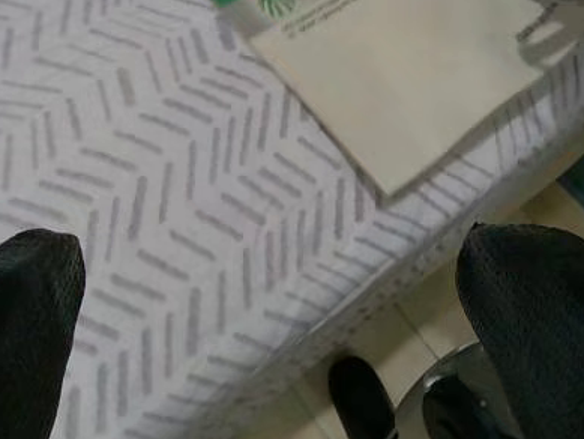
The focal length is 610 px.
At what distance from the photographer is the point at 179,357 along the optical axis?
1.067ft

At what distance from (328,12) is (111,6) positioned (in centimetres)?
14.4

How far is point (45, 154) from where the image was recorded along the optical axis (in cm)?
33.7

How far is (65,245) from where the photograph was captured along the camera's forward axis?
91mm

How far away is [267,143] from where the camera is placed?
1.210 feet

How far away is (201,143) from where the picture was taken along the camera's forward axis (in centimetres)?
35.9

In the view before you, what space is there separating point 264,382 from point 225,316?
6.6 cm

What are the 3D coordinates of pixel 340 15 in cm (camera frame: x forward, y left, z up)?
(40.9, -3.2, 13.7)

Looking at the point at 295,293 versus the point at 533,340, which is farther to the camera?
the point at 295,293

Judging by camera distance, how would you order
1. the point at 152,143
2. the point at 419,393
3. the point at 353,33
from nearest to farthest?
1. the point at 152,143
2. the point at 353,33
3. the point at 419,393

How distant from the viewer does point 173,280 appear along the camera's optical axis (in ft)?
1.090

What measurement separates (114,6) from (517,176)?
30.0cm

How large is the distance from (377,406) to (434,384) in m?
0.285

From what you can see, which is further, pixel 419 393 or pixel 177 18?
pixel 419 393

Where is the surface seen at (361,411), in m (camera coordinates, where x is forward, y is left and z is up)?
(0.749, -0.082, -0.231)

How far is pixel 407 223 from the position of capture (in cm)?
38.5

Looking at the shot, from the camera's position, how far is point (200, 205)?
1.139 feet

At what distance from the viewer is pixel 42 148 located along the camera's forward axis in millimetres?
338

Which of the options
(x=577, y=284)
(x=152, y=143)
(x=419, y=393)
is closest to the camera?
(x=577, y=284)

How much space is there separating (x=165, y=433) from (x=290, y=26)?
10.32 inches

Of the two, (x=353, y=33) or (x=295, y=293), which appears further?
(x=353, y=33)

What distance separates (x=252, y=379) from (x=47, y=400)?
0.931 ft

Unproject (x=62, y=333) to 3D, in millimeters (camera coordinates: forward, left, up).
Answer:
(89, 35, -17)
